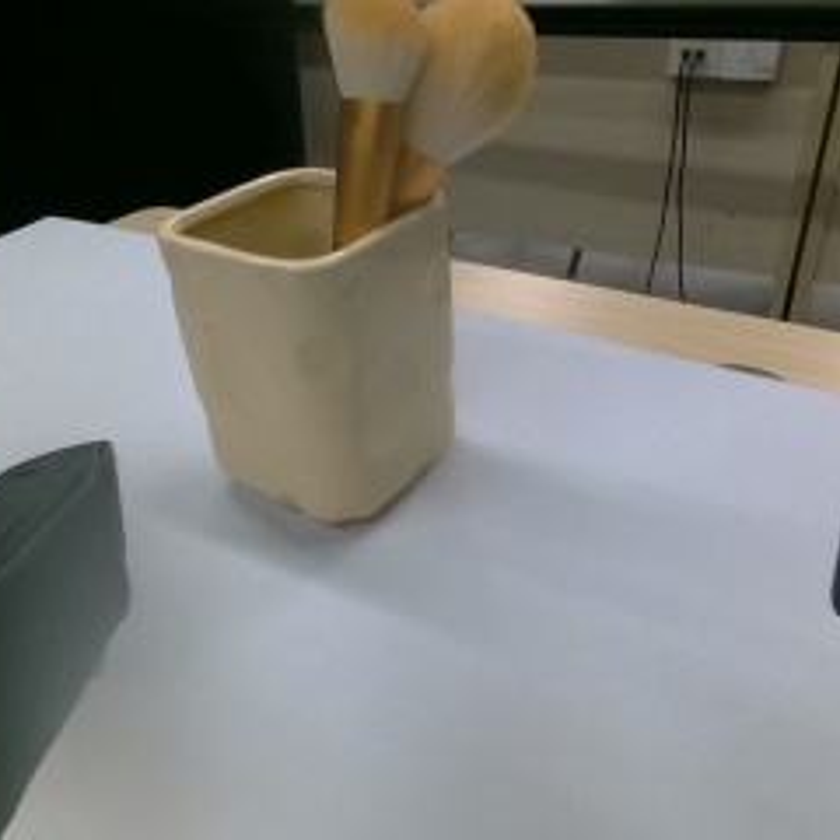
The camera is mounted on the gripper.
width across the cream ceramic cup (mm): 95
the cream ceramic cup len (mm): 137
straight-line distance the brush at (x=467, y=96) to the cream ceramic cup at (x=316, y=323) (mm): 83
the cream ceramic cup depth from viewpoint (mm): 232
